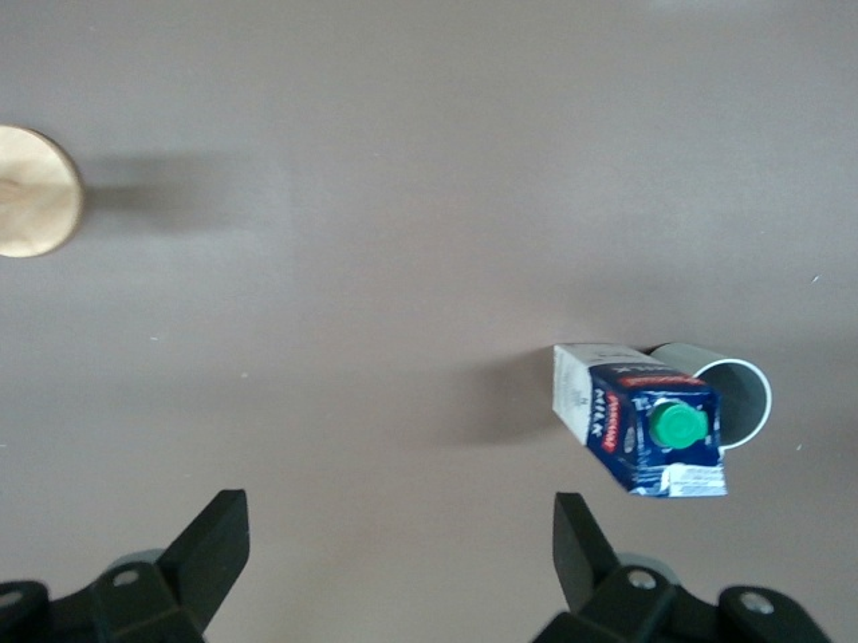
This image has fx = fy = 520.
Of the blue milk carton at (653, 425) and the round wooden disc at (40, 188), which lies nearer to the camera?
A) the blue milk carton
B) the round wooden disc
A
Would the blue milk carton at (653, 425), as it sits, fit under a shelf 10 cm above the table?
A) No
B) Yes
A
